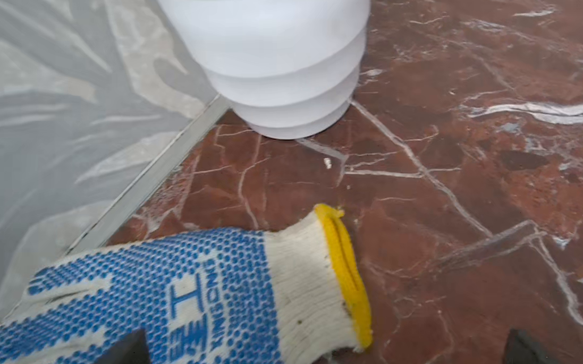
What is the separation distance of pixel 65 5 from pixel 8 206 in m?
0.132

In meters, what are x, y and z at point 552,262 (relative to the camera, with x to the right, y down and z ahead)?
(0.135, 0.038, 0.175)

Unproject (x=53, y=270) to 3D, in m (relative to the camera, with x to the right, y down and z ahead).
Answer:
(-0.143, 0.049, 0.239)

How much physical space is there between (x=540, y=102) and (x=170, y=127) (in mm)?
306

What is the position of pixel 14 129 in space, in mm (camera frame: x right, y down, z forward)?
(-177, -33, 248)

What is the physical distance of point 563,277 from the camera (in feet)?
0.559

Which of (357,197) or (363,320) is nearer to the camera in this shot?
(363,320)

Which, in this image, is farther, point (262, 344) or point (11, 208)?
point (11, 208)

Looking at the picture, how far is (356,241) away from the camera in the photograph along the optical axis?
20.6 centimetres

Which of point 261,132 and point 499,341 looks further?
point 261,132

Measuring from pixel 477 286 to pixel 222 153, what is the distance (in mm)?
180

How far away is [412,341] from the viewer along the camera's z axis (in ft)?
0.566

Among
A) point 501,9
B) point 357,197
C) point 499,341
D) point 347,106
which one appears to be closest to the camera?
point 499,341

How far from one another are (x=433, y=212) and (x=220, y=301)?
0.126 metres

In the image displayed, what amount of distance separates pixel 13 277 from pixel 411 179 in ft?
0.938

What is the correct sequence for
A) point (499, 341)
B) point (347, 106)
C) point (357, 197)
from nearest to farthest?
1. point (499, 341)
2. point (357, 197)
3. point (347, 106)

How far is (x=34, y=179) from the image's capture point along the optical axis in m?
0.269

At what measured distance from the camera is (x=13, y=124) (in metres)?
0.247

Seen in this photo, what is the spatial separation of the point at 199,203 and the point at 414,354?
15.2cm

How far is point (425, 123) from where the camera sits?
9.44 inches

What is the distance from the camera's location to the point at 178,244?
0.214 m

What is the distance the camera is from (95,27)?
263 mm

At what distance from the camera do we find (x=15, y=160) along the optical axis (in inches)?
10.08
